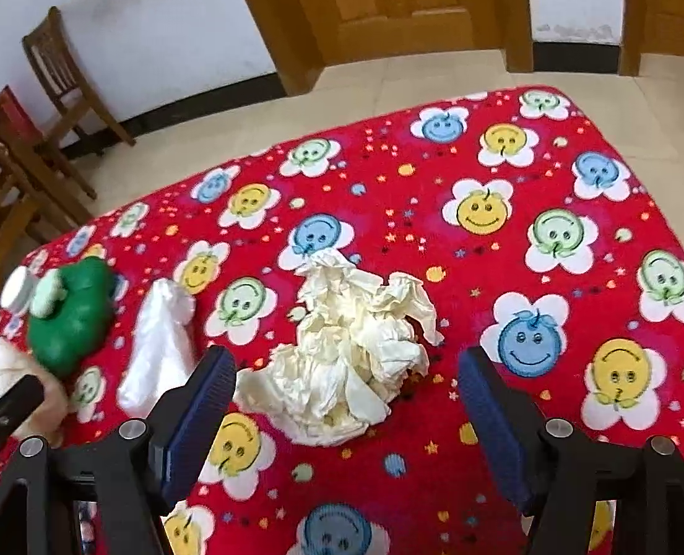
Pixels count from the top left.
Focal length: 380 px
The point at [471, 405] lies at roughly 3.9 inches from the camera.
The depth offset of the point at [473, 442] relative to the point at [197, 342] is -2.4 inches.
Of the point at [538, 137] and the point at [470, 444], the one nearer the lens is the point at [470, 444].
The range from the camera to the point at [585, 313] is 5.3 inches.
